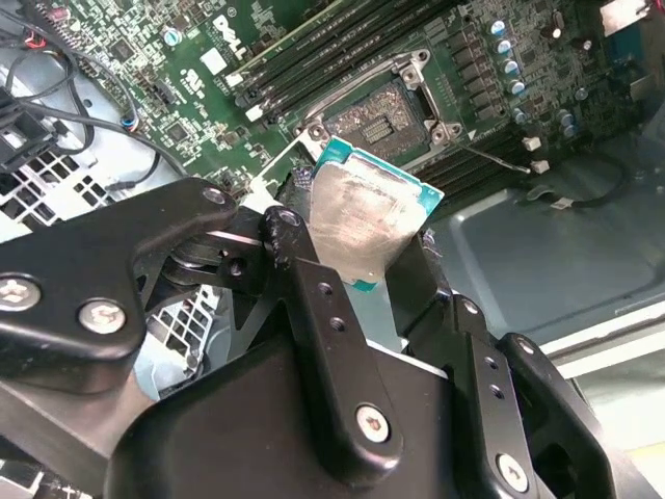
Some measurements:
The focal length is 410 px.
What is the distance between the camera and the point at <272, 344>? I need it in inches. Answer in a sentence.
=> From the viewpoint of this photo, the point at <272, 344> is 3.0 in away.
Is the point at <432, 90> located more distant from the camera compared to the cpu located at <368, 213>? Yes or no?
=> yes
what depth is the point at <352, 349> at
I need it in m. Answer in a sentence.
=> The point at <352, 349> is at a depth of 0.075 m.
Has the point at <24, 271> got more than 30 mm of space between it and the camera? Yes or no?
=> yes
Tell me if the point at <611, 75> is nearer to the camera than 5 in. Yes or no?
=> no
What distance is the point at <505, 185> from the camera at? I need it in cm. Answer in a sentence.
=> The distance from the camera to the point at <505, 185> is 31.3 cm.
